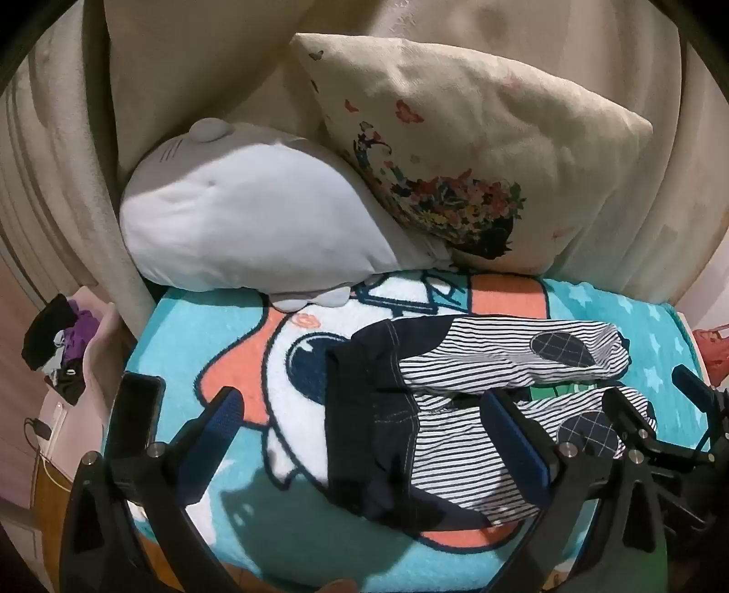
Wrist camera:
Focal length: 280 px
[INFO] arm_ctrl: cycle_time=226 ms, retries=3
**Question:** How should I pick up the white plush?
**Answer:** Squeeze its soft body gently with a wide grip and lift it slowly.

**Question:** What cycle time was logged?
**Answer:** The logged cycle time was 226 ms.

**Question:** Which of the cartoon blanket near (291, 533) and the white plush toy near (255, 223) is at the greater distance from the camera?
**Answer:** The white plush toy

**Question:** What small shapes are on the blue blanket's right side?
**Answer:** Pale stars

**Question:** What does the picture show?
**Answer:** A robot gripper's view of a bed with a cartoon blanket, a folded striped garment, a white plush and a cream pillow with a floral design.

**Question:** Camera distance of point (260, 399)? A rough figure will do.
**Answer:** 27cm

